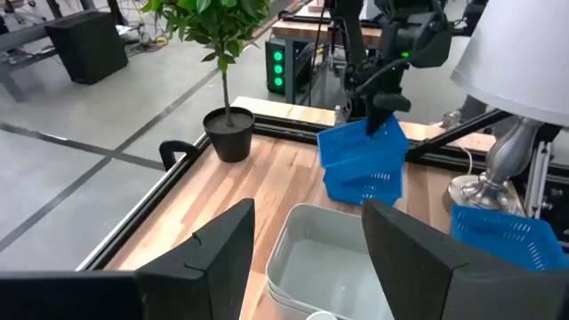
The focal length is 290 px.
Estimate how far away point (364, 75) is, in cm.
50.7
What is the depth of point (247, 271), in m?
0.091
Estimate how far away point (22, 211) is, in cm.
172.5
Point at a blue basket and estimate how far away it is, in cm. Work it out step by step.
Pixel: (370, 160)
Edge pixels: (320, 157), (406, 139)
Size in the image = √((406 − 320)² + (157 − 139)²) = 88 px
Physical size ≈ 15.6 cm
Depth = focal length × physical size ÷ size in the image = 290 × 15.6 ÷ 88 = 51.4 cm
